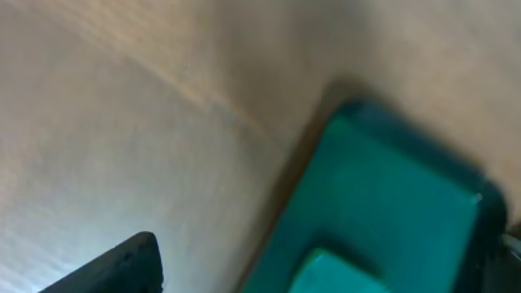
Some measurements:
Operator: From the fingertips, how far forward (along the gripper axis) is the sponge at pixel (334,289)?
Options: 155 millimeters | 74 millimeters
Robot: 155 millimeters
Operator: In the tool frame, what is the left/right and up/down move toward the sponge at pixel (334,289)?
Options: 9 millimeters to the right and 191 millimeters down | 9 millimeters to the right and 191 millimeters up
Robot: 9 millimeters to the right and 191 millimeters down
